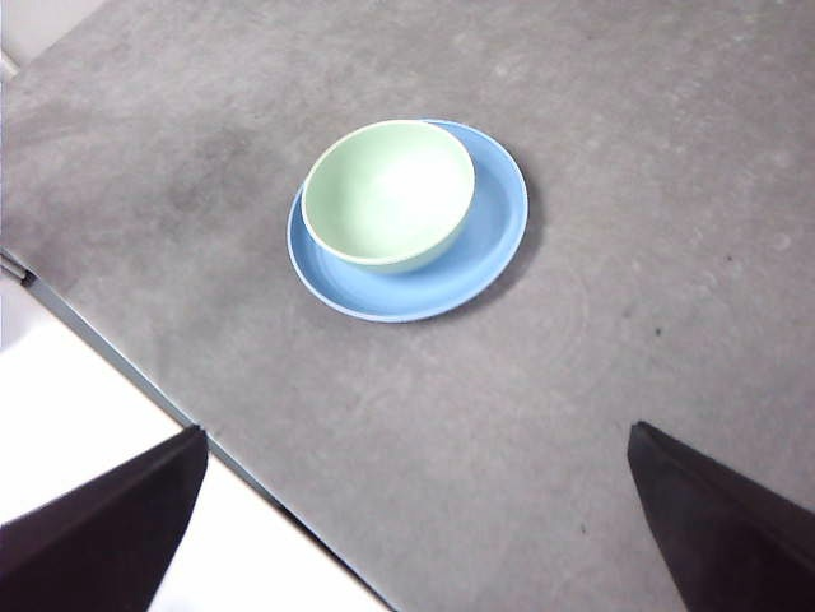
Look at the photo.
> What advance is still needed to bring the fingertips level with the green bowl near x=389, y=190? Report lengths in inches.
That'd be 15.3 inches.
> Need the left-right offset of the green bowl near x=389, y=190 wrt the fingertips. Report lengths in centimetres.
For the green bowl near x=389, y=190: 2.5 centimetres left.
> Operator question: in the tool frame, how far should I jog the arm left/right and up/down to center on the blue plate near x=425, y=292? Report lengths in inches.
Shift 0.2 inches right and 3.2 inches down.
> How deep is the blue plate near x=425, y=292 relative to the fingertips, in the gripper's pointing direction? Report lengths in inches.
12.6 inches forward.
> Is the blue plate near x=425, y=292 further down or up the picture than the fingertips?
In the picture, the blue plate near x=425, y=292 appears further up.
